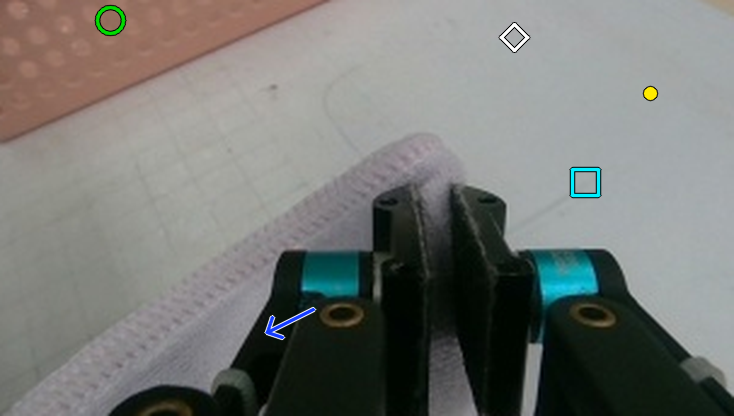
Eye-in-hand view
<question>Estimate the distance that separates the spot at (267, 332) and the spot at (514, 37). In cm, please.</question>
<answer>Around 29.0 cm.</answer>
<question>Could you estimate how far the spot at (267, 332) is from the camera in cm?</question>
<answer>Around 7.4 cm.</answer>
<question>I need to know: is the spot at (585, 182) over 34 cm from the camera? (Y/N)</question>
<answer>N.</answer>
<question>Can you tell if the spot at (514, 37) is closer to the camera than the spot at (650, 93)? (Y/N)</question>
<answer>N.</answer>
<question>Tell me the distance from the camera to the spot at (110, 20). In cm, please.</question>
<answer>Around 29.8 cm.</answer>
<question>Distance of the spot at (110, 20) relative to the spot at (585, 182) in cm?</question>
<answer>Around 26.9 cm.</answer>
